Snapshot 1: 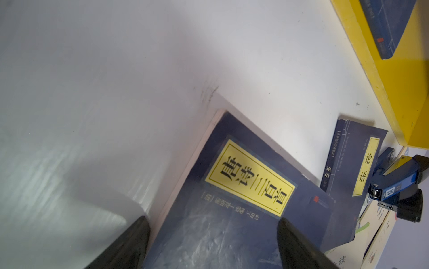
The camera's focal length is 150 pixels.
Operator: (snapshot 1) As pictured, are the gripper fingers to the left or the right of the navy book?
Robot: left
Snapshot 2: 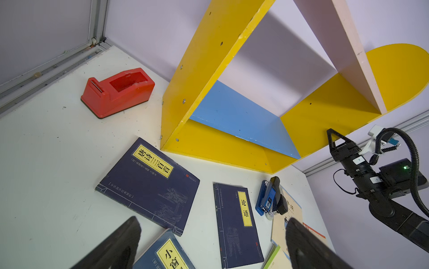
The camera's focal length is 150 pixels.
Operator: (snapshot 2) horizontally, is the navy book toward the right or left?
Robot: left
